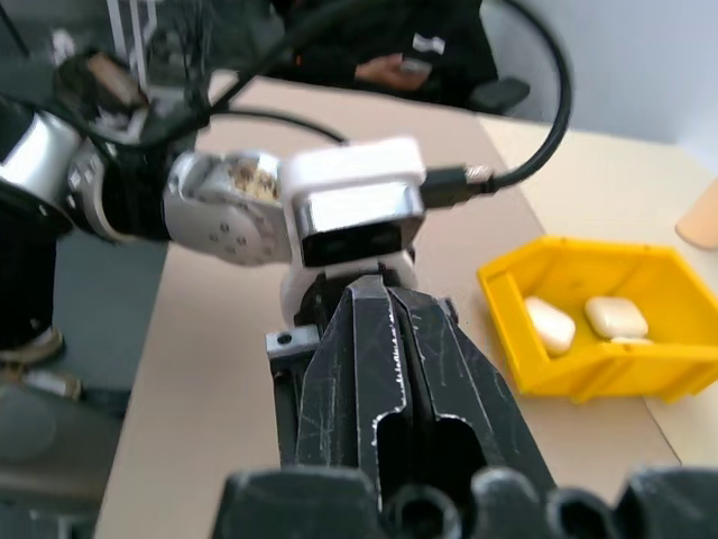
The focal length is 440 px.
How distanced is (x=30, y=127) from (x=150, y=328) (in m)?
0.145

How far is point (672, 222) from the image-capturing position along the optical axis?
57.0 centimetres

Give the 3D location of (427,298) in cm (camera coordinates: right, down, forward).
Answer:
(1.3, 0.5, 7.9)

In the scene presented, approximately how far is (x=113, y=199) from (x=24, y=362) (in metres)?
1.008

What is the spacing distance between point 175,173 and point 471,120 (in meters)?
0.541

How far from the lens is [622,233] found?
52.7cm

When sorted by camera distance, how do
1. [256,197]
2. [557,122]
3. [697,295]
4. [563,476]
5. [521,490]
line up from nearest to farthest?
[521,490] < [557,122] < [256,197] < [563,476] < [697,295]

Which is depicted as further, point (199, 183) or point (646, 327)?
point (646, 327)

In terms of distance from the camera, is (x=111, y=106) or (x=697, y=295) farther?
(x=697, y=295)

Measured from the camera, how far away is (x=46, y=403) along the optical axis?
1.229 feet

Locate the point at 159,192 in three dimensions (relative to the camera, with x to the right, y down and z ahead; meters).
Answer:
(-0.111, -0.044, 0.254)

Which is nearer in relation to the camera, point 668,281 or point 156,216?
point 156,216

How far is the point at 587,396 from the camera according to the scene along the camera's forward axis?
316 mm

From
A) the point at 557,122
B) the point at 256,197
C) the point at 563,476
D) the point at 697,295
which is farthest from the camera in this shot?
the point at 697,295

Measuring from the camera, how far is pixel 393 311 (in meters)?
0.074

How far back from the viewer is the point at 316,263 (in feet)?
0.513

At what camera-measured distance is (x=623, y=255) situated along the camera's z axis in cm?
37.4

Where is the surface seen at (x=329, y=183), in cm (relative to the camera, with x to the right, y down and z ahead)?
(-0.7, -2.7, 14.2)

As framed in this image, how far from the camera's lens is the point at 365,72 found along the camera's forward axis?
1.145 meters

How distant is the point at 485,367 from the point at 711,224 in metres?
0.614

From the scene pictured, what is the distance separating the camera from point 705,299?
357 millimetres

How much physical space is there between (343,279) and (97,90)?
0.674 feet

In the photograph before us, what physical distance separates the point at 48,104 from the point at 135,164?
5.9cm
